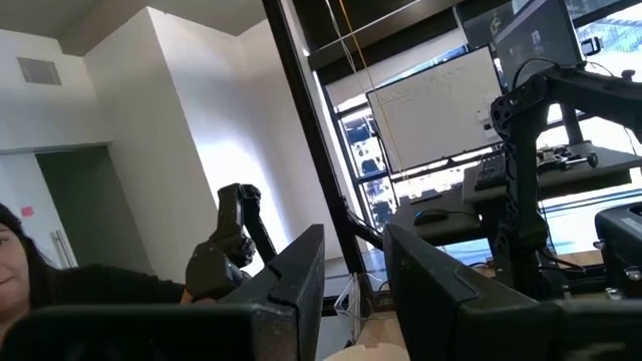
Kindly provide the distance between the spot at pixel (x=115, y=78) and the spot at pixel (x=177, y=255). Give it in centimeters. About 190 cm, straight-line.
The spot at pixel (x=591, y=93) and the spot at pixel (x=196, y=74): how much farther off is the second one in centimeters? Approximately 284 cm.
Distance from the spot at pixel (x=153, y=111) to the spot at pixel (x=196, y=74) in centimeters? Best guess: 55 cm.
Tell me how far into the scene the spot at pixel (x=153, y=111) sits, measured from the camera. Give it in centimeters. I'd estimate 312 cm.
camera to the spot at pixel (x=80, y=239) distance pls
Give it in centimeters. About 320 cm from the camera.
If I'm looking through this camera, how far away is the spot at pixel (x=209, y=41) in centimeters? I'd say 352 cm.
What distance separates the spot at pixel (x=177, y=255) from the camera in centimeters? 329 cm or so.
